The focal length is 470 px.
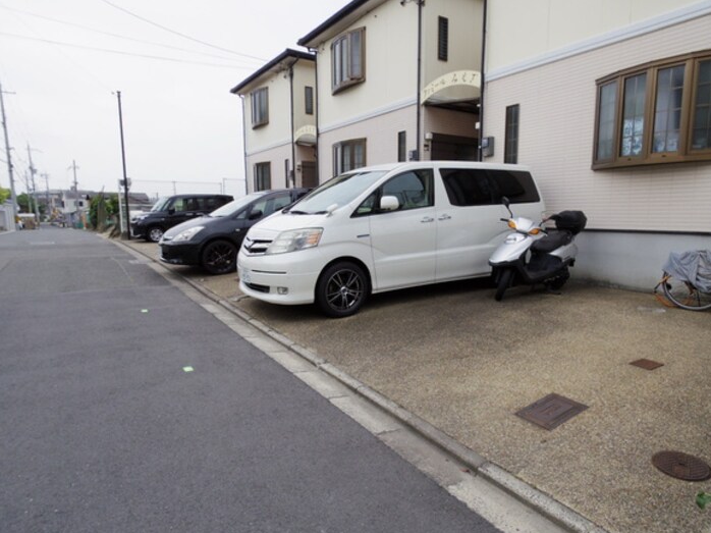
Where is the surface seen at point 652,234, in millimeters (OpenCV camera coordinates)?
(4264, -454, 6552)

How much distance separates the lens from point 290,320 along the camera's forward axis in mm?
6008

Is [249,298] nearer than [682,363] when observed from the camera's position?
No

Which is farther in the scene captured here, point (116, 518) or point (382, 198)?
point (382, 198)

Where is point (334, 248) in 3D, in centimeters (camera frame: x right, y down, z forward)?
(-25, -22, 576)

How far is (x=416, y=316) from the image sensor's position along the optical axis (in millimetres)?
5841

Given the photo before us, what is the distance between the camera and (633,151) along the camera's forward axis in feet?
21.8

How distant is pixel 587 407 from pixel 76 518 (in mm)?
3180

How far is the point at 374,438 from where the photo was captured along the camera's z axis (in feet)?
10.3

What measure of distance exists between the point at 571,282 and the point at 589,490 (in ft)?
19.2

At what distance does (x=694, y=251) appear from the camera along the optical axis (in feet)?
18.6

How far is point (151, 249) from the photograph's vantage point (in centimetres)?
1523

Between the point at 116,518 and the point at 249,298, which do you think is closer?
the point at 116,518

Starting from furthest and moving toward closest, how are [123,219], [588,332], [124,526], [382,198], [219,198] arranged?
[123,219]
[219,198]
[382,198]
[588,332]
[124,526]

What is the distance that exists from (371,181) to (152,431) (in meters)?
4.03

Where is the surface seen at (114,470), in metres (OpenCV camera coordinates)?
(-1.39, 1.18, 2.79)

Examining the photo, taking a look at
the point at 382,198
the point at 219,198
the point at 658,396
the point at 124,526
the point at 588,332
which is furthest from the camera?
the point at 219,198

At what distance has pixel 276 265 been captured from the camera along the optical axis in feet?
18.7

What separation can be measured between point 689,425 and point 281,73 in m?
17.1

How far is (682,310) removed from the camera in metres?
5.66

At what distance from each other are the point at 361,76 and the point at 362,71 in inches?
5.6

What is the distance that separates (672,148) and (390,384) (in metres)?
5.25

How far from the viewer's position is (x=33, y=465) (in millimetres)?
2860
